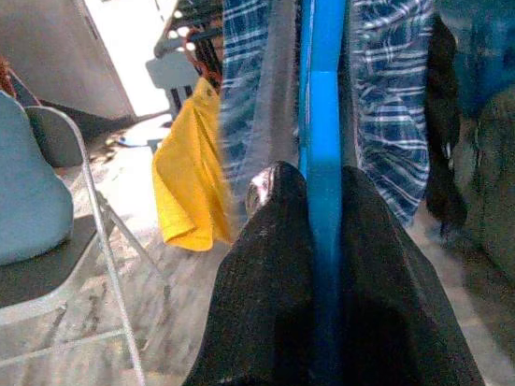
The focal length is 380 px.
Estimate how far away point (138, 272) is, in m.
1.283
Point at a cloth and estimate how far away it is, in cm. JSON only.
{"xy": [191, 187], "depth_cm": 63.6}
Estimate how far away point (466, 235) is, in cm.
100.1
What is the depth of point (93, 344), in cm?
107.6
